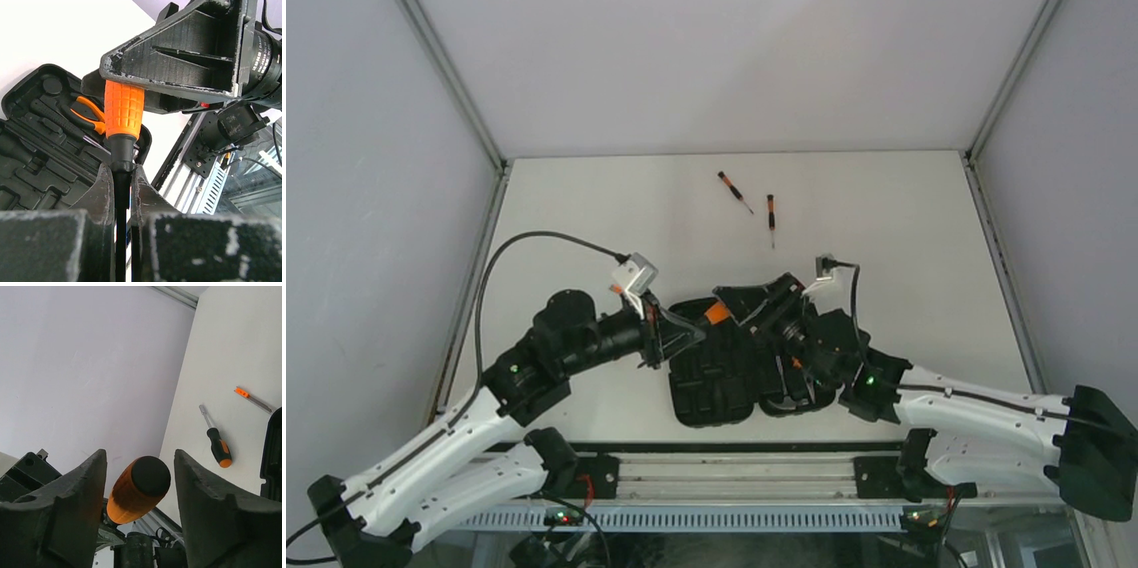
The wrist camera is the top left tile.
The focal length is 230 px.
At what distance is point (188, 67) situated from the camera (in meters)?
0.145

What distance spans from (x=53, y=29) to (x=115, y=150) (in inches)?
18.59

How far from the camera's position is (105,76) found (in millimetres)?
126

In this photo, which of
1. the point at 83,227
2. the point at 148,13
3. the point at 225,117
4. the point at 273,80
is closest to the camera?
the point at 83,227

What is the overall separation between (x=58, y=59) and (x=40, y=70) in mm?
78

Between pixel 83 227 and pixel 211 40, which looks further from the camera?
pixel 211 40

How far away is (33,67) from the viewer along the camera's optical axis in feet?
1.406

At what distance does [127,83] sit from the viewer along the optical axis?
132 mm

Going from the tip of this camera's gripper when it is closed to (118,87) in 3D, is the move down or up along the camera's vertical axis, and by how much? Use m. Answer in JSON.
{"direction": "up", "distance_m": 0.052}

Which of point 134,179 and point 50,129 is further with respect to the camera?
point 50,129

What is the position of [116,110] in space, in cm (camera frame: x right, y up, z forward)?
(-1.5, 1.8, 13.7)

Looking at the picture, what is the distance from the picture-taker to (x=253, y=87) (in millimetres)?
193

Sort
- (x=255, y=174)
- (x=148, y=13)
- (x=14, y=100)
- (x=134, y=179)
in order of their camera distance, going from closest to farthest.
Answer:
(x=134, y=179) → (x=14, y=100) → (x=148, y=13) → (x=255, y=174)

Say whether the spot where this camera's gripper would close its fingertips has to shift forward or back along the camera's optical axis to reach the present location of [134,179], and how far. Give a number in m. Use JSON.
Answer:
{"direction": "back", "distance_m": 0.032}

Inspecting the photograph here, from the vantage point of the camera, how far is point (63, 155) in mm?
357

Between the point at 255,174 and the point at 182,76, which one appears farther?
the point at 255,174

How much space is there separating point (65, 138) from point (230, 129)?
0.318 meters

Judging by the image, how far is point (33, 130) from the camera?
347mm

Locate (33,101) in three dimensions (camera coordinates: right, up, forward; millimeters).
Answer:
(-183, 66, 378)

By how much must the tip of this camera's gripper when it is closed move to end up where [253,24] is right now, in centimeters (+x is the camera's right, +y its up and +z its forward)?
(8.5, 9.5, 0.4)

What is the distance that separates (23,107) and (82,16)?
310 millimetres

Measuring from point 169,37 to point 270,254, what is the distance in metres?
0.134

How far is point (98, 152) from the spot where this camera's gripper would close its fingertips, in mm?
251

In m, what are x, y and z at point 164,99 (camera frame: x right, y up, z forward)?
(0.020, 0.036, 0.203)

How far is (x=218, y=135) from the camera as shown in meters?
0.503

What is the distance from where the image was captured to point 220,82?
0.147m
